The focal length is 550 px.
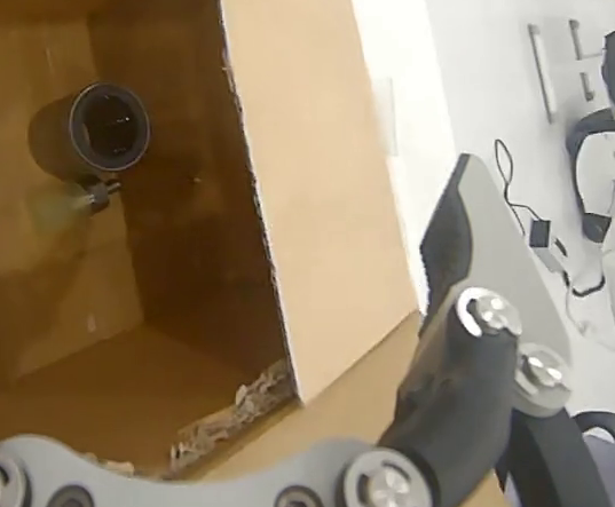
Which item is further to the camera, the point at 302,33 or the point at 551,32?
the point at 551,32

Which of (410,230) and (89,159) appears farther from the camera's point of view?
(410,230)

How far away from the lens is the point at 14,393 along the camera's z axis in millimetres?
309

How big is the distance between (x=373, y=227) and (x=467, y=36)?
2264 mm

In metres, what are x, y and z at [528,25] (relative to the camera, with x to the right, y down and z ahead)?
(1.129, -1.142, 2.816)

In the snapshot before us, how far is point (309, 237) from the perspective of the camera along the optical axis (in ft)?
0.89

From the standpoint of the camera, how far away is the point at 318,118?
27.5 cm

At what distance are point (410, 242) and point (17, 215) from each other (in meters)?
0.46

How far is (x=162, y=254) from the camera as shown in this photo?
375 mm

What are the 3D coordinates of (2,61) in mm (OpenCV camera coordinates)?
(-185, -114, 295)

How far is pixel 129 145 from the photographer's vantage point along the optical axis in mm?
298

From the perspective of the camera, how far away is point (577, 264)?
313.4cm

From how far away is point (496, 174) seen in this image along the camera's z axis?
7.924 feet

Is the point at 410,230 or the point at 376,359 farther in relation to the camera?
the point at 410,230

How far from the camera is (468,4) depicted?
7.588 ft

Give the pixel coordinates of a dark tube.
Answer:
(87, 136)

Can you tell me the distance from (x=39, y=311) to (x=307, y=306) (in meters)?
0.17

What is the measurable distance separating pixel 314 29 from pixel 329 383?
17.5 cm
